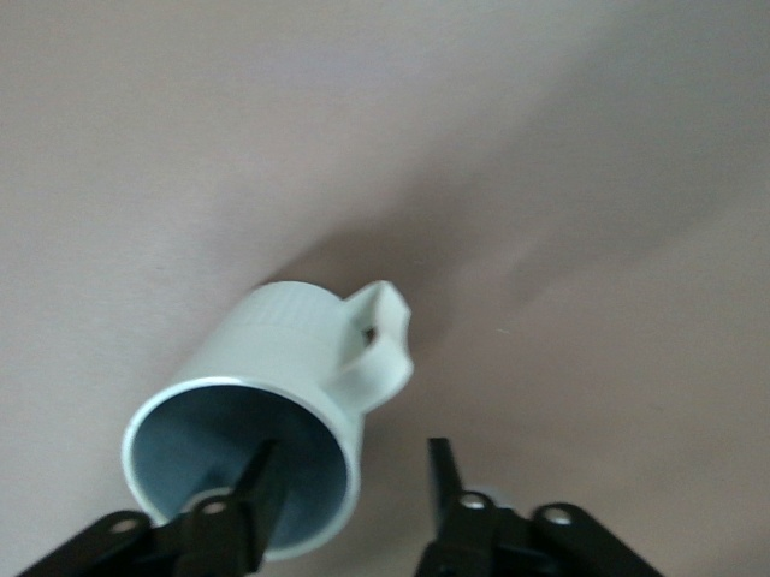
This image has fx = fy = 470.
the cup near (x=280, y=349) lateral displacement (inches; use signs: + is right): -1.0
